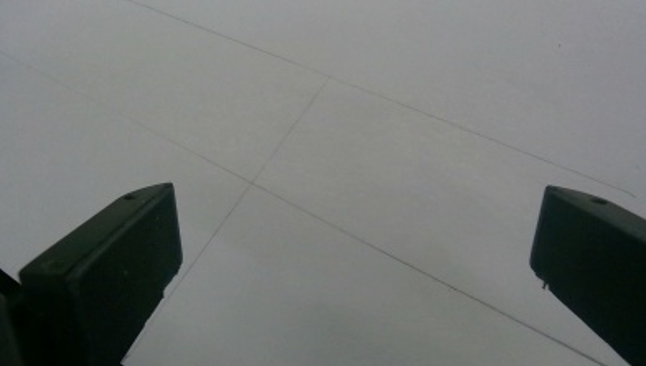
Looking at this photo, what's the depth of the surface at (467, 233)? I need it in centimetres.
Answer:
18.9
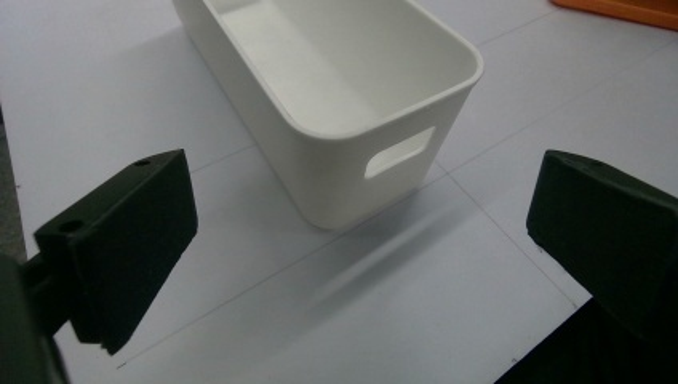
Looking at this photo, what's the depth of the surface at (632, 69)? I need it in centimetres.
Answer:
30.2
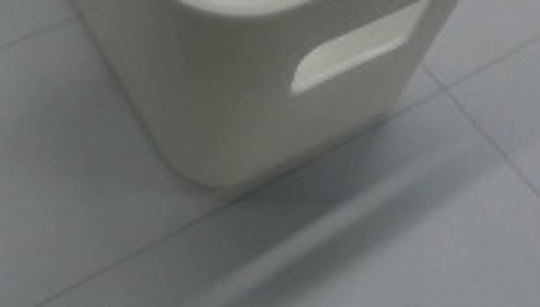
Looking at this photo, what's the depth of the surface at (406, 210)? I need it in centimetres.
Answer:
21.8
